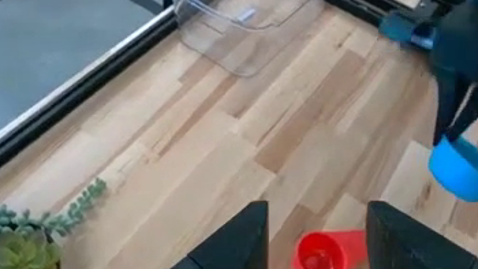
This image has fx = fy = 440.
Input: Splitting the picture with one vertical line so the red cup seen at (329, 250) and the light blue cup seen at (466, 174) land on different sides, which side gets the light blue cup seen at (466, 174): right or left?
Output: right
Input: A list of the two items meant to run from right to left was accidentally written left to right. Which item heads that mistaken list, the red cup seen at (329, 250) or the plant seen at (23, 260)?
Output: the plant
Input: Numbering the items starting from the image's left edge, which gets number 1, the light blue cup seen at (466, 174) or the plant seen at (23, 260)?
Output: the plant
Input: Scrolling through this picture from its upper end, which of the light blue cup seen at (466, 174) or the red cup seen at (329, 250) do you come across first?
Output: the light blue cup
